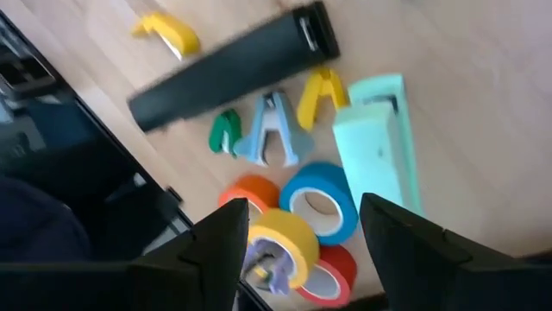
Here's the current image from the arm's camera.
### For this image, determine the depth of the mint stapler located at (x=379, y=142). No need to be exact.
about 134 mm

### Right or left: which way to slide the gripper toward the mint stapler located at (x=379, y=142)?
right

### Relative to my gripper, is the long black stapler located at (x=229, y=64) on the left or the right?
left

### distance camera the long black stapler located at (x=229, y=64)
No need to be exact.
about 163 mm

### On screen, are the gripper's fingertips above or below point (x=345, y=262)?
above

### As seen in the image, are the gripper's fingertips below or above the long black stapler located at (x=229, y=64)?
below

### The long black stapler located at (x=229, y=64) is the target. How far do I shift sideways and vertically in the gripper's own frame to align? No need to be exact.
38 mm to the left and 49 mm up

